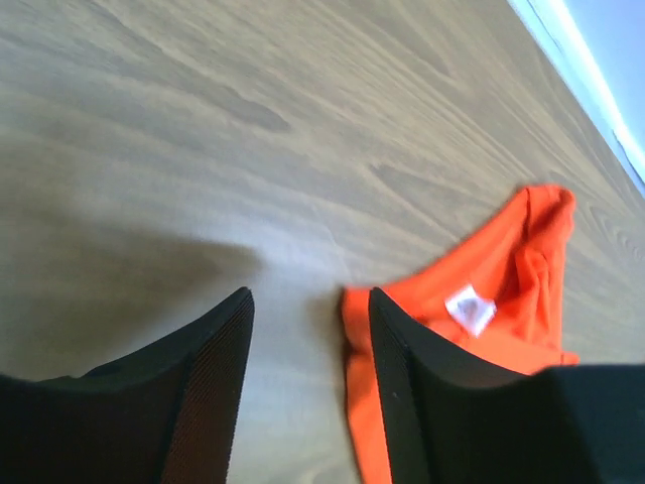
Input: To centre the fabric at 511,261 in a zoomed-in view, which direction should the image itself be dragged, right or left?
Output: Left
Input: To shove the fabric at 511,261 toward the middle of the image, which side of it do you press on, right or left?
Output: Right
